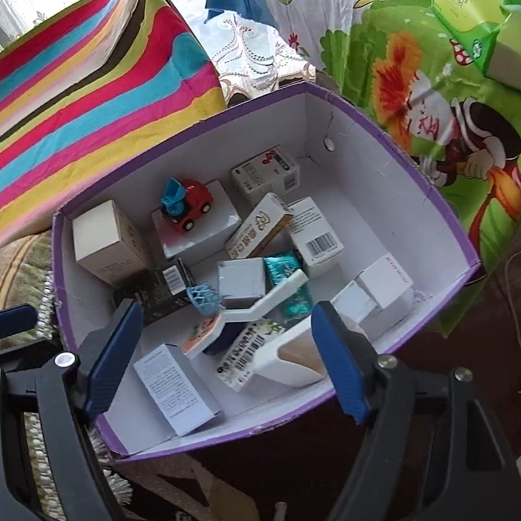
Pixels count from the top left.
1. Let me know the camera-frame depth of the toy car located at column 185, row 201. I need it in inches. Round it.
About 11 inches
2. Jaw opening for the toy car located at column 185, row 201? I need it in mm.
About 51 millimetres
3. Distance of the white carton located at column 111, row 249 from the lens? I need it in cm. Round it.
About 24 centimetres
